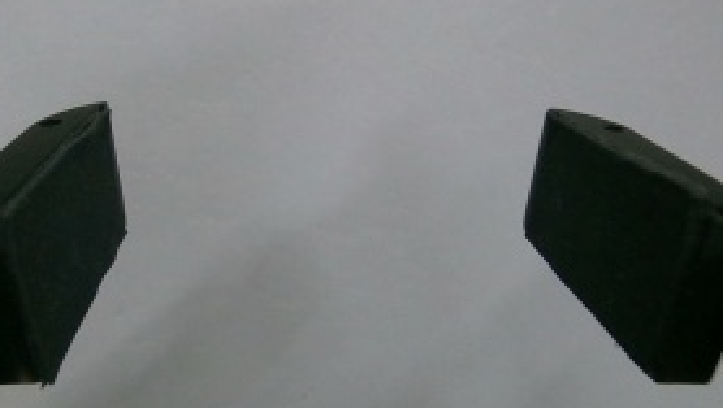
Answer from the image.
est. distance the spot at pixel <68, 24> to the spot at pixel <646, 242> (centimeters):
16.0
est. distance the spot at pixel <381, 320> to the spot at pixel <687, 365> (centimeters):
6.8
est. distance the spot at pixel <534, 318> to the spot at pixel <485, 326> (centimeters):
1.3
